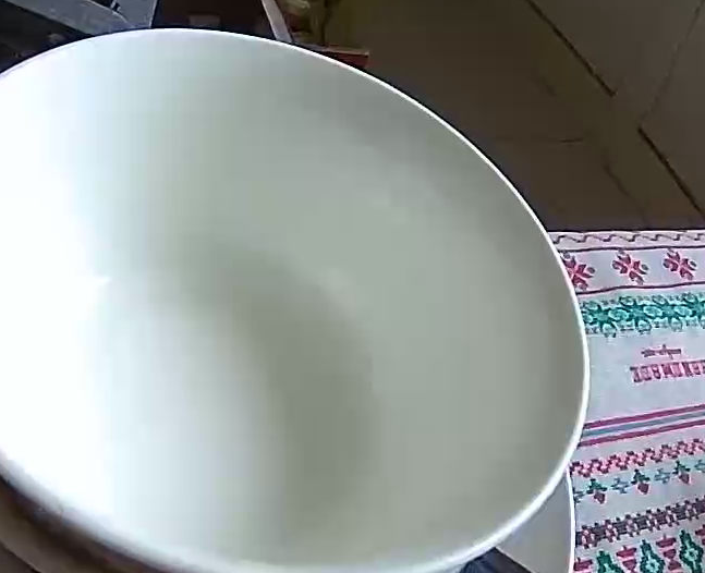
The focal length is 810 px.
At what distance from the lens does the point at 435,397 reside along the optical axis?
0.136 metres

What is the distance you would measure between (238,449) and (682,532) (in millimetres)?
177

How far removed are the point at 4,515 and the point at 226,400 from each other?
2.12 inches

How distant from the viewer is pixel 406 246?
0.147 metres

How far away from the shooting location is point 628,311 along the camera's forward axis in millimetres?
301

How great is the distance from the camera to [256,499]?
130 millimetres

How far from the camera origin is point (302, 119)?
0.482ft

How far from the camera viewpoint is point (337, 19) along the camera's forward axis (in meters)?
1.137

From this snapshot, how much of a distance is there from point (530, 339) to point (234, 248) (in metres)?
0.056

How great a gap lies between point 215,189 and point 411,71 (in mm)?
1297

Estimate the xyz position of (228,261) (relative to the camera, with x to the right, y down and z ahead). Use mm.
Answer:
(-23, -5, 148)

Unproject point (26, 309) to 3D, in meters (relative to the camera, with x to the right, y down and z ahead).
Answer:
(-0.053, 0.003, 0.126)

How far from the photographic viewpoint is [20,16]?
154 mm

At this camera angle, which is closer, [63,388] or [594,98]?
[63,388]

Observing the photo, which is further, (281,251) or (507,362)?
(281,251)

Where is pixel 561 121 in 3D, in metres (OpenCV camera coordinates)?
(0.375, -0.293, 1.391)

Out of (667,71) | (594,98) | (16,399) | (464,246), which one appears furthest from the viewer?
(594,98)

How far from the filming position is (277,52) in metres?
0.142

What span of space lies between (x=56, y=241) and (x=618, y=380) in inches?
8.31

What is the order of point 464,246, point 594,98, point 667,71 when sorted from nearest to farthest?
point 464,246
point 667,71
point 594,98

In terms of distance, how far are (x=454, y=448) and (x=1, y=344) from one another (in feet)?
0.242

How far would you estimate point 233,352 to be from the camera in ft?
0.477
